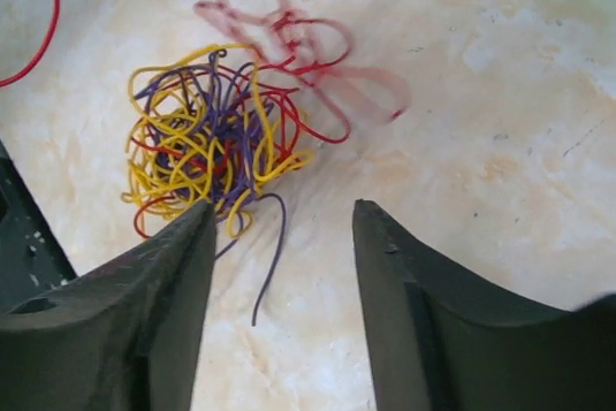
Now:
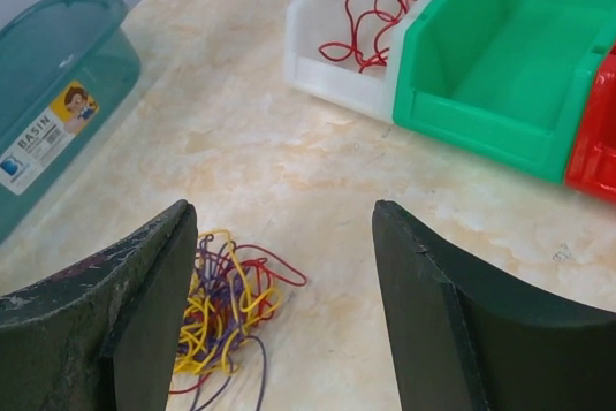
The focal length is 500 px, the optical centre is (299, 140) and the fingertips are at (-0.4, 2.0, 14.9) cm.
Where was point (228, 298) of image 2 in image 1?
[241, 142]
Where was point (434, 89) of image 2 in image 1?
out of view
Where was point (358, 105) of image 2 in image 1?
out of view
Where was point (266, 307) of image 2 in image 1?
[291, 161]
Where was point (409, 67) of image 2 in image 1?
out of view
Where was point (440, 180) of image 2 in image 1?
[575, 5]
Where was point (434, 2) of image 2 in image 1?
out of view
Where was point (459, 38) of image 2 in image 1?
out of view
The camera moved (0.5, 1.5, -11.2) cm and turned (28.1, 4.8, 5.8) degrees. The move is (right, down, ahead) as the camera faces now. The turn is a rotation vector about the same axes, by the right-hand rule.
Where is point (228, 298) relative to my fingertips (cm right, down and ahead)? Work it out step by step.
Same point in image 1: (241, 142)
Lens distortion: small
Corrected for the turn = (241, 142) rotated by (-28.1, -4.8, -5.8) degrees = (200, 421)
Parallax in y = 421 − 298 = 123 px
Pixels from centre = 421 − 140 = 281 px
Depth = (focal length × move down − pixels from centre × move ahead) ÷ parallax = (500 × 1.5 − 281 × (-11.2)) ÷ 123 = (750 − (-3147.2)) ÷ 123 = 3897.2 ÷ 123 = 31.7 cm
Right of the camera = (x − centre x) × depth ÷ focal length = (228 − 299) × 31.7 ÷ 500 = -4.5 cm
Down from the camera = (y − centre y) × depth ÷ focal length = (298 − 140) × 31.7 ÷ 500 = 10.0 cm
Offset = (right, down, depth) − fingertips = (-4.5, 10.0, 31.7) − (-0.4, 2.0, 14.9) = (-4.1, 8.0, 16.8) cm
Between the fingers? no
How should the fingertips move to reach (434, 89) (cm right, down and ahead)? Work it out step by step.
Same point in image 1: out of view, so can't triangulate
Depth by eye ≈ 36.4 cm
Right of the camera = (x − centre x) × depth ÷ focal length = (434 − 299) × 36.4 ÷ 500 = 9.8 cm
Down from the camera = (y − centre y) × depth ÷ focal length = (89 − 140) × 36.4 ÷ 500 = -3.7 cm
Offset = (right, down, depth) − fingertips = (9.8, -3.7, 36.4) − (-0.4, 2.0, 14.9) = (10.2, -5.7, 21.5) cm
Between the fingers? no
